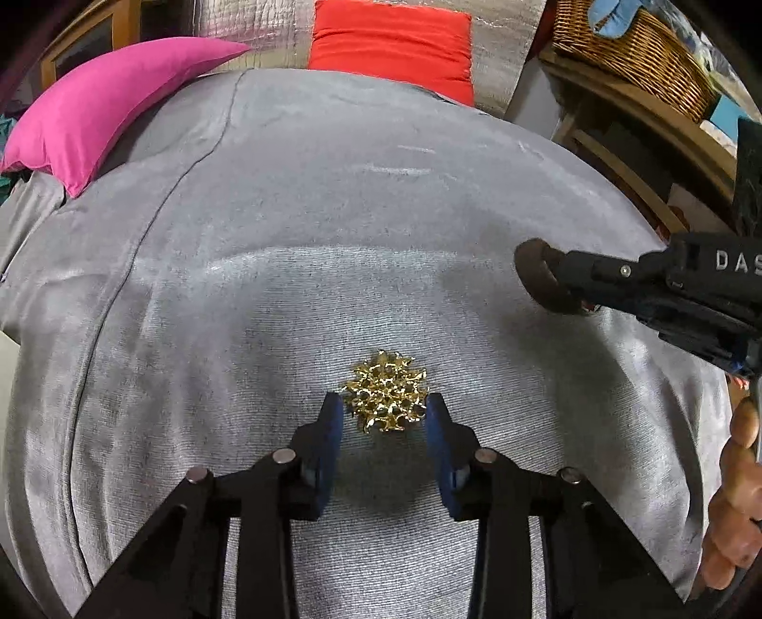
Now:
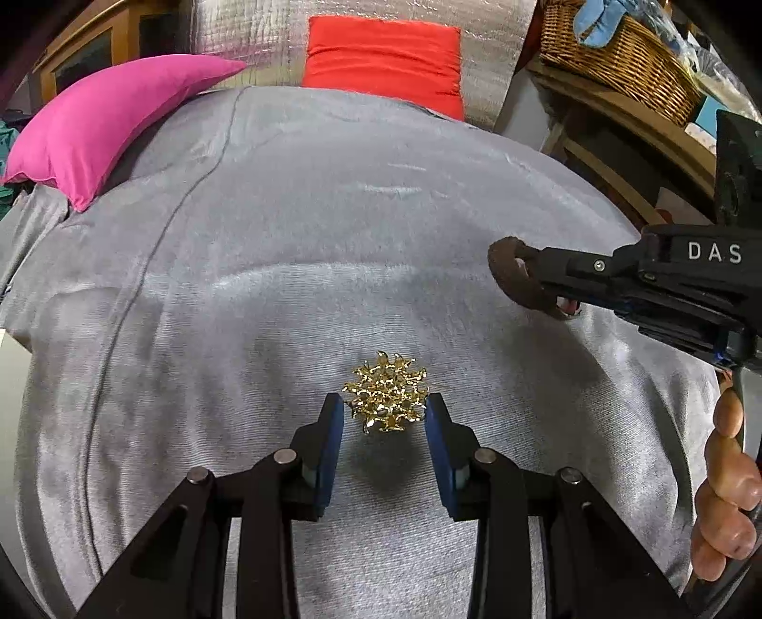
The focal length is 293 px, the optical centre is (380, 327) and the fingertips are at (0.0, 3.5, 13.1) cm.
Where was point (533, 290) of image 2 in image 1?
[554, 290]
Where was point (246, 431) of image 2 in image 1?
[235, 434]
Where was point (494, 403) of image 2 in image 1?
[510, 407]
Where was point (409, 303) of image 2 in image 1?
[418, 292]
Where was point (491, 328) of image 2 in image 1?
[505, 323]
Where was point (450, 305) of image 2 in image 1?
[462, 297]
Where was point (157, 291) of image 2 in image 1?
[146, 277]
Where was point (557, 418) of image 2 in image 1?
[574, 423]
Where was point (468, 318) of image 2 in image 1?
[481, 311]
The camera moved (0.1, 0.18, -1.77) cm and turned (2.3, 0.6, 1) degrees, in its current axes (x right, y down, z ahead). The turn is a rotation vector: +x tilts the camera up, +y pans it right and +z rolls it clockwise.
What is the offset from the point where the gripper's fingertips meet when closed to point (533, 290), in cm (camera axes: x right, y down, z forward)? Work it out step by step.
Same point in image 1: (554, 290)
Lens distortion: too large to triangulate
Estimated depth ≈ 12.1 cm
Right of the camera ≈ 7.0 cm
Down from the camera ≈ -1.7 cm
Offset = (right, down, depth) - fingertips = (7.0, -1.7, 12.1) - (0.0, 3.5, 13.1) = (7.0, -5.2, -1.0) cm
If I closed now, would that point be between the fingertips? no
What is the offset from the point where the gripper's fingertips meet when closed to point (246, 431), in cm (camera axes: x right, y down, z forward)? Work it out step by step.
Same point in image 1: (235, 434)
Lens distortion: too large to triangulate
Estimated depth ≈ 12.7 cm
Right of the camera ≈ -6.6 cm
Down from the camera ≈ 5.1 cm
Offset = (right, down, depth) - fingertips = (-6.6, 5.1, 12.7) - (0.0, 3.5, 13.1) = (-6.6, 1.6, -0.4) cm
If I closed now, would that point be between the fingertips? no
